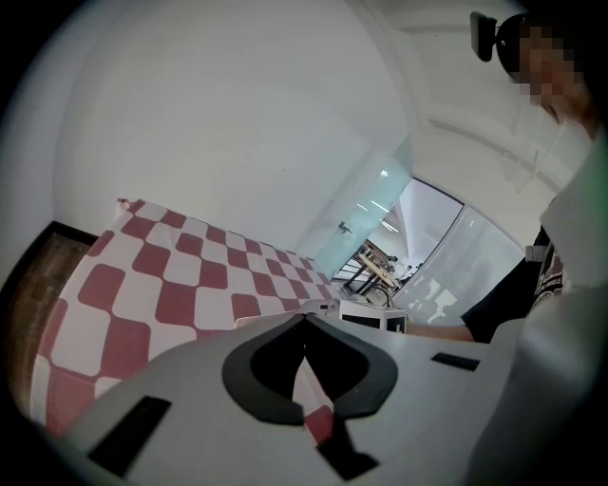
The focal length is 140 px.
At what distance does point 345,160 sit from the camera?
1198 millimetres

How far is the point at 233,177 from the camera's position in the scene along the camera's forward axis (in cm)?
85.6

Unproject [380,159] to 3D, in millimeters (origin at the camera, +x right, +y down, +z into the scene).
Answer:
(875, -941, 1368)

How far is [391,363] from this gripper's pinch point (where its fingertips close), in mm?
74

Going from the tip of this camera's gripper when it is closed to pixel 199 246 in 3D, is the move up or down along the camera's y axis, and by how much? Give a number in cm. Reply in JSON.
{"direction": "up", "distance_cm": 4.5}

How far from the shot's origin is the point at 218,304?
0.249 metres

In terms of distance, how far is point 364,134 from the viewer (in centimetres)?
109.4

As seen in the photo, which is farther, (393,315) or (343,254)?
(343,254)

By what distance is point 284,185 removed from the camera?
108.1 centimetres

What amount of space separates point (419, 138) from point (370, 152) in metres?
1.370

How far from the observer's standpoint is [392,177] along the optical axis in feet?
5.213

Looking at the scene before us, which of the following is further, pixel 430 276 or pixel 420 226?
pixel 420 226

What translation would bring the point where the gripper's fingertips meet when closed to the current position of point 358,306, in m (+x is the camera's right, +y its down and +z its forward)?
(0.055, 0.018, 0.039)

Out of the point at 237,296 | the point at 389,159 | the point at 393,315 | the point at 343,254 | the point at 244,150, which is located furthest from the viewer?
the point at 343,254

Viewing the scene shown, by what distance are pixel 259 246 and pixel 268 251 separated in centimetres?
3.9

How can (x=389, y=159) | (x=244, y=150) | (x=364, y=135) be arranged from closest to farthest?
(x=244, y=150), (x=364, y=135), (x=389, y=159)

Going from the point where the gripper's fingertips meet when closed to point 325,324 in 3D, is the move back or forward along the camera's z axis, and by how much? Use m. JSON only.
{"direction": "back", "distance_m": 0.019}

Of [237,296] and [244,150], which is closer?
[237,296]

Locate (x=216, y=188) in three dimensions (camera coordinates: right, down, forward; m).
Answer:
(-0.574, -0.365, 0.836)

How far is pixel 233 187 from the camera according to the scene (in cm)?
89.4

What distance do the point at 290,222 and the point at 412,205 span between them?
2849mm

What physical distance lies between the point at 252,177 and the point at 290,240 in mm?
739

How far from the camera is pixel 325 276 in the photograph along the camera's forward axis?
71.9cm

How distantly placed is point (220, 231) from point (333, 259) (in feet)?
5.566

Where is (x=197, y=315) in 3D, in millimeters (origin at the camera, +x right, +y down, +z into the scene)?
(-183, 126, 201)

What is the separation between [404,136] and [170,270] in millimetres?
2264

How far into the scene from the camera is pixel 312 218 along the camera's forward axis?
4.729ft
